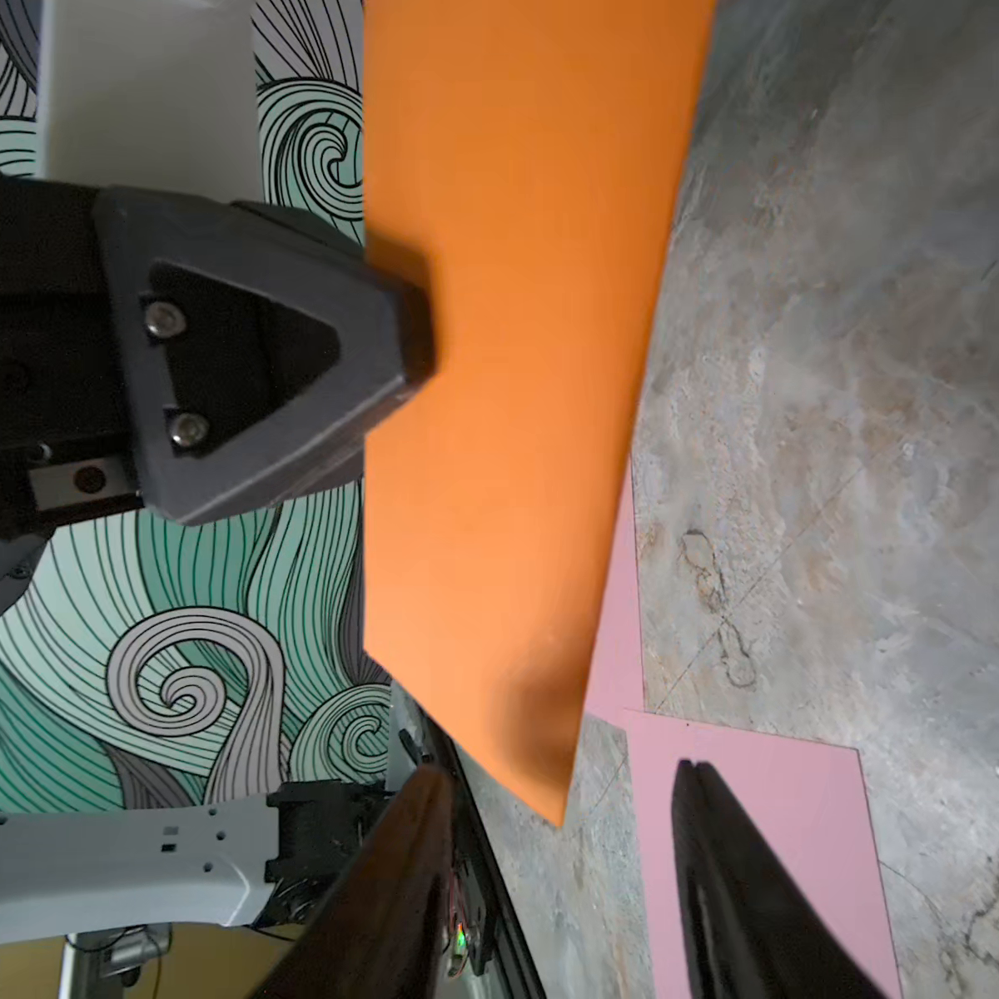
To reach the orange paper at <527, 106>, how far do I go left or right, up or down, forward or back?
0.2 in left / 3.8 in up / 1.0 in forward
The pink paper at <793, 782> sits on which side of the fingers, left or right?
right
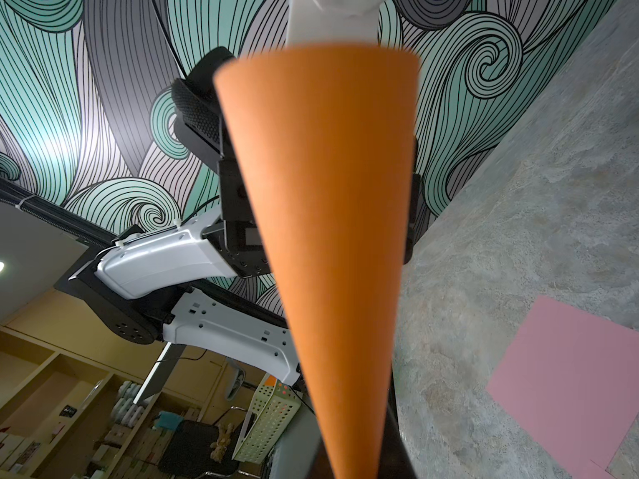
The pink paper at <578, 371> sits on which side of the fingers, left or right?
right
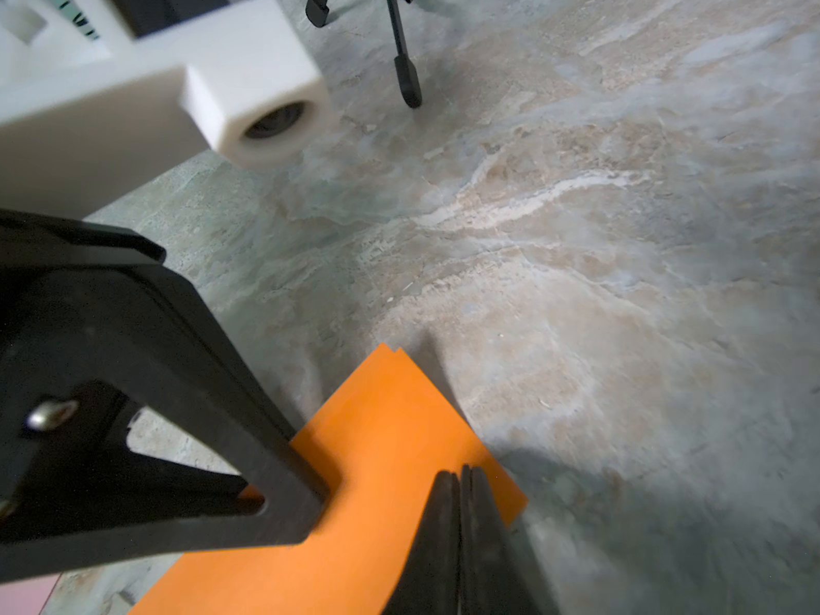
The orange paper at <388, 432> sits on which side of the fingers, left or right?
left
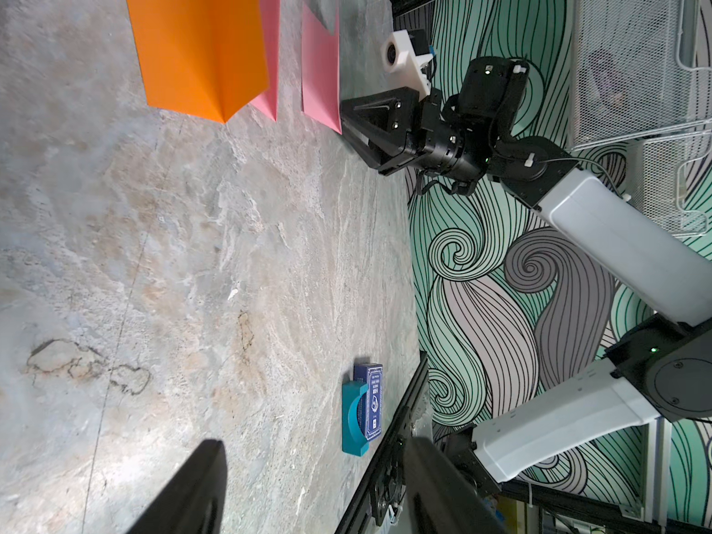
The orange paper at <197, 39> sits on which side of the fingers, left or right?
left
